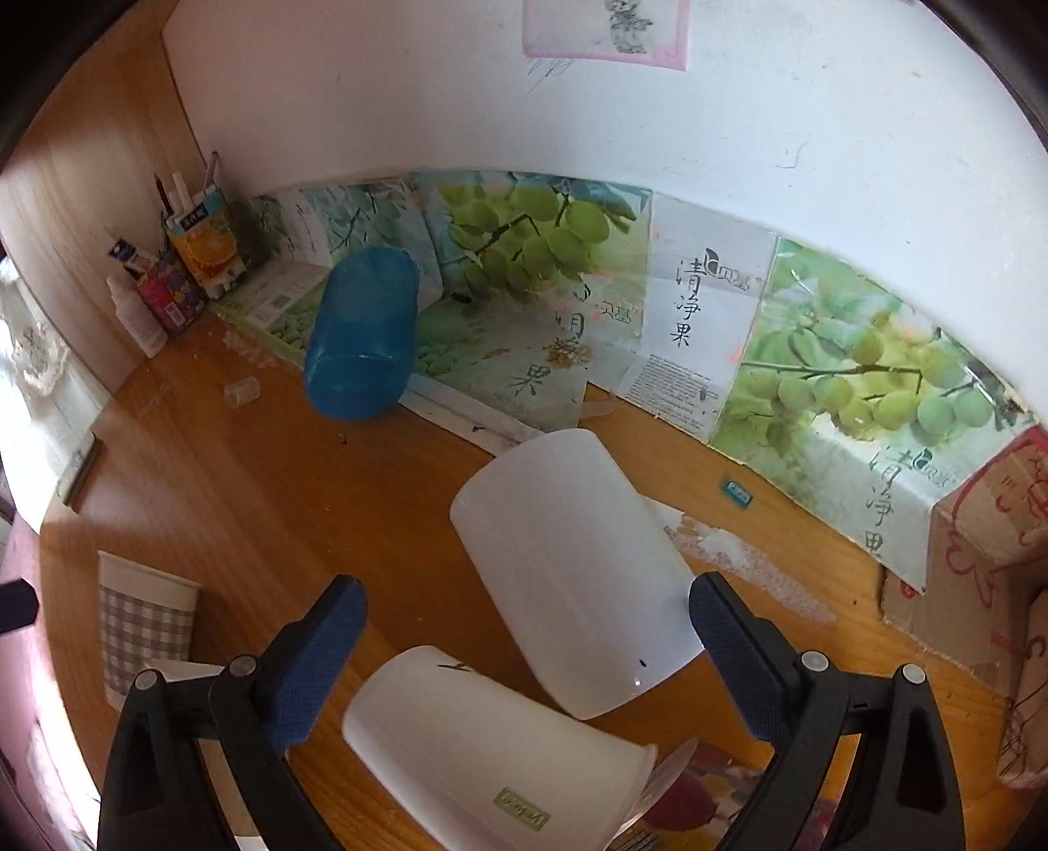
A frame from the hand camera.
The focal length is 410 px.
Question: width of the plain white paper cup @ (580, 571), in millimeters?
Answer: Around 62 millimeters across.

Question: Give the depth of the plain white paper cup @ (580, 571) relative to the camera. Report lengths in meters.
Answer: It's roughly 0.120 meters from the lens.

